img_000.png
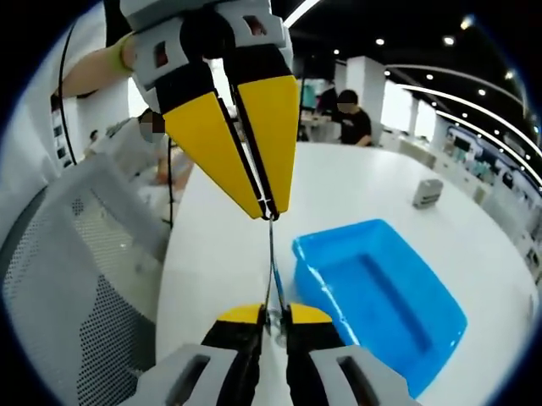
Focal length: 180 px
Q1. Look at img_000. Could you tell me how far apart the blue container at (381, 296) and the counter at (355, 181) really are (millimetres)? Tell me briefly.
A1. Best guess: 326 mm.

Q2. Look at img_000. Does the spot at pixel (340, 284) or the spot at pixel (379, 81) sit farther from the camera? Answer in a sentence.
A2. I'd go with the spot at pixel (379, 81).

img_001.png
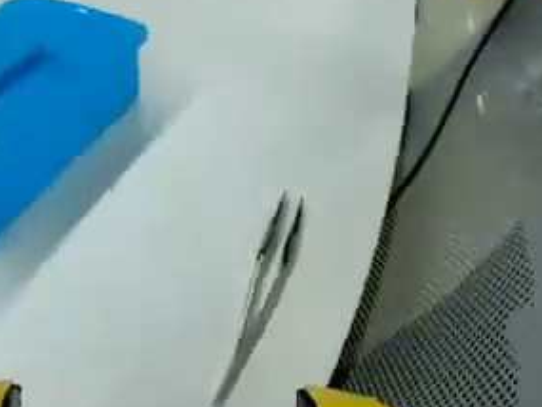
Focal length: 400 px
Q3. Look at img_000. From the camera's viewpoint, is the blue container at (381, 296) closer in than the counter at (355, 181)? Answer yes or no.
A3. yes

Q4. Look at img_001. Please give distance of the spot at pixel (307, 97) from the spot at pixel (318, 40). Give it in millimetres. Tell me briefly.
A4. About 94 mm.

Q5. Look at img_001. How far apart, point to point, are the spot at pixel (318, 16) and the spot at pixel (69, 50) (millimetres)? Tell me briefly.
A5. Best guess: 255 mm.

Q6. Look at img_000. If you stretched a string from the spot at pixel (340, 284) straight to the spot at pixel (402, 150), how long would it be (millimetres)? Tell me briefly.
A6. ~3098 mm

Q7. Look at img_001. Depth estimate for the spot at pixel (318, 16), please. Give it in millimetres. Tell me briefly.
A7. Approximately 387 mm.

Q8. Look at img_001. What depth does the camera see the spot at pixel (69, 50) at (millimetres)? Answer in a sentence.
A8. The spot at pixel (69, 50) sits about 249 mm away.

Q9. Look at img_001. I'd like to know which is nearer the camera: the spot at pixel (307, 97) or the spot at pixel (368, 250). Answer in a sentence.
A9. The spot at pixel (368, 250) is nearer the lens.

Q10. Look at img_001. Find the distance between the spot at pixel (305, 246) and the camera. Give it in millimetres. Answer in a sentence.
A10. Its depth is about 217 mm.

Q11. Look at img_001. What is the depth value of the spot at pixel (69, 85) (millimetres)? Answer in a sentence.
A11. It's 247 mm away.

